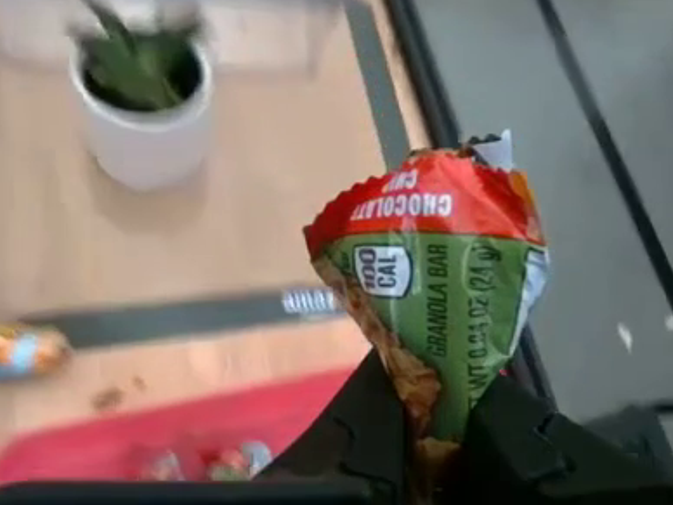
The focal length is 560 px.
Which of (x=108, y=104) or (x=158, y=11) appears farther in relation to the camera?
(x=158, y=11)

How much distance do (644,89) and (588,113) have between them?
29.9 centimetres

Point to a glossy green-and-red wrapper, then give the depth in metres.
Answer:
(434, 292), 0.075 metres

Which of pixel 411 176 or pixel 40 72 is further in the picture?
pixel 40 72

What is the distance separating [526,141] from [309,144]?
4.470 ft

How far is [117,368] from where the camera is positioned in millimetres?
327

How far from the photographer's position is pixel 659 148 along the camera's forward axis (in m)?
1.77

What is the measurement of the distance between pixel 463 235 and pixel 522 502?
1.29 inches

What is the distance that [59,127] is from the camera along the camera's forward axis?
14.89 inches

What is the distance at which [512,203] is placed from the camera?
0.252ft

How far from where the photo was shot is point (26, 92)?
382 mm

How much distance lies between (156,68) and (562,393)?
4.198ft

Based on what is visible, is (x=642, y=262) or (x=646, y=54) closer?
(x=642, y=262)

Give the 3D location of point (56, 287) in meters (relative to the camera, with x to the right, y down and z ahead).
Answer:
(-0.165, 0.021, 0.337)

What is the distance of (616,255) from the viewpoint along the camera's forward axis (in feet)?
5.07

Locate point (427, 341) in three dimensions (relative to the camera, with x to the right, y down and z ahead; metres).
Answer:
(0.013, 0.012, 0.076)

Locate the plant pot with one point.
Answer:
(144, 136)

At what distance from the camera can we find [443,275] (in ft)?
0.24

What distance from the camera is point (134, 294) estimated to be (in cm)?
34.6
